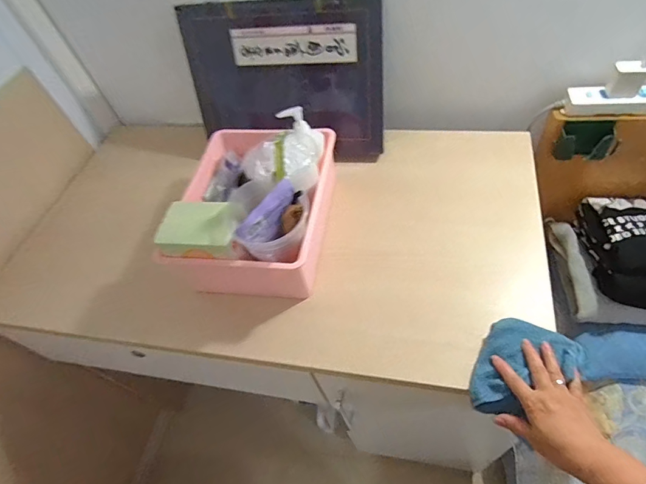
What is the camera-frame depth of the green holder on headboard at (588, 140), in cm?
78.6
